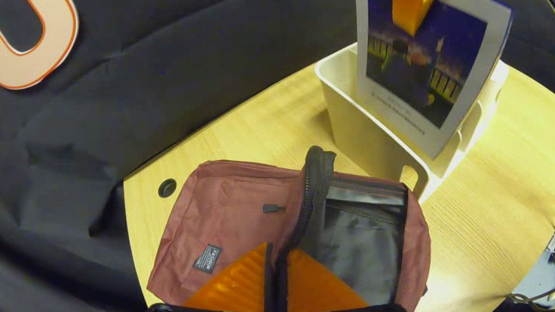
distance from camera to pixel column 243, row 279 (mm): 103
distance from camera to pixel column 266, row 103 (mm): 612
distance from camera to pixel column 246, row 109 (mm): 620
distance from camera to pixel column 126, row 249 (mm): 514
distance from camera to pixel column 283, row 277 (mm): 105
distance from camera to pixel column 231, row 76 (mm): 504
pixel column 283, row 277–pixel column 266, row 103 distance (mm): 555
